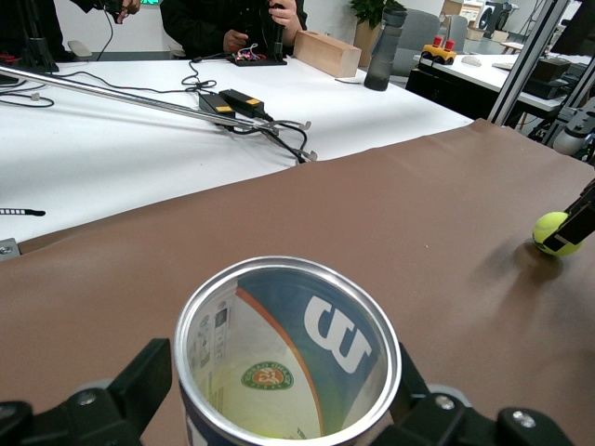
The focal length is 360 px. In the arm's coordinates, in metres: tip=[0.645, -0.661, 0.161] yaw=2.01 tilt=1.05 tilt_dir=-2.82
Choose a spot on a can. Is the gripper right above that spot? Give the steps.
Can: at (287, 353)
Going straight down, the gripper lands at: (272, 386)
Offset right in the picture ≈ 0.005 m
Offset up in the picture ≈ 0.009 m
Picture right, in the arm's axes = (cos(yaw), sin(yaw)) = (cos(2.01), sin(2.01)) = (-0.425, 0.905)
Picture up, in the arm's axes = (-sin(yaw), cos(yaw)) = (-0.905, -0.425)
Move = offset right × picture right + offset up × picture up = 0.005 × (-0.425, 0.905) + 0.009 × (-0.905, -0.425) = (-0.010, 0.001) m
Goal = tip + move = (0.645, -0.661) + (-0.010, 0.001) = (0.635, -0.660) m
Distance to move = √((-0.010)² + 0.001²) = 0.010 m
Lined up (within 0.02 m)? 0.010 < 0.02, so yes
